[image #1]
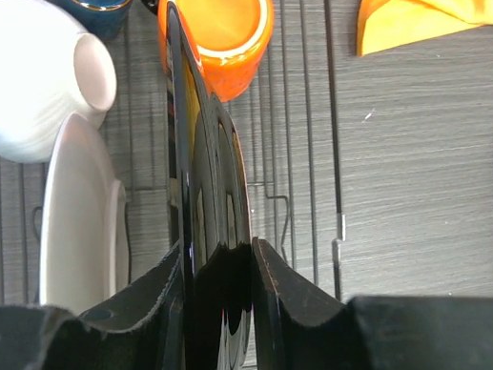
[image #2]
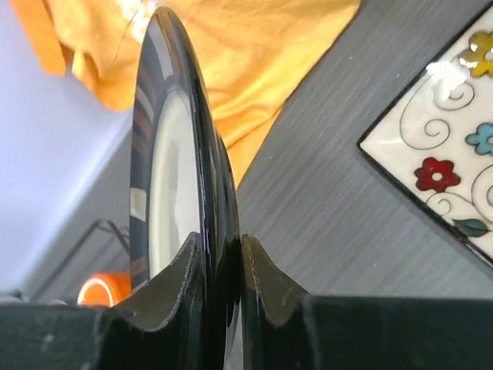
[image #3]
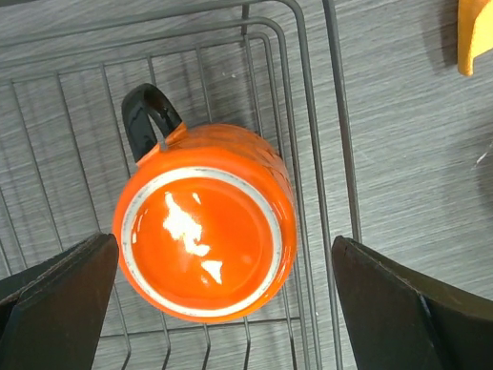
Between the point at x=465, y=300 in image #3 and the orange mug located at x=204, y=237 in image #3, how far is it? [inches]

4.0 inches or so.

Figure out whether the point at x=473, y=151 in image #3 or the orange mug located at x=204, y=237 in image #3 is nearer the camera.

It looks like the orange mug located at x=204, y=237 in image #3 is nearer.

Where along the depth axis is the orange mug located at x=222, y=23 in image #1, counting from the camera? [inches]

10.3 inches.

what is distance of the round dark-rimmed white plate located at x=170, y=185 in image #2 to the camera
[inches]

9.5 inches from the camera.

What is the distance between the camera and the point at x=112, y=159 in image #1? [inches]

It's 13.6 inches away.

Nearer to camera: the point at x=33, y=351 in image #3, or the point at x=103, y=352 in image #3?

The point at x=33, y=351 in image #3 is closer.

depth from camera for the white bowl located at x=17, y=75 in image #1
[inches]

The camera is 8.7 inches from the white bowl located at x=17, y=75 in image #1.

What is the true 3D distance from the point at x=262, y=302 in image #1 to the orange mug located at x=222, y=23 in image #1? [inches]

Approximately 8.7 inches.

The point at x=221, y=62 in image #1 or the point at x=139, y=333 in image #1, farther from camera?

Probably the point at x=221, y=62 in image #1.

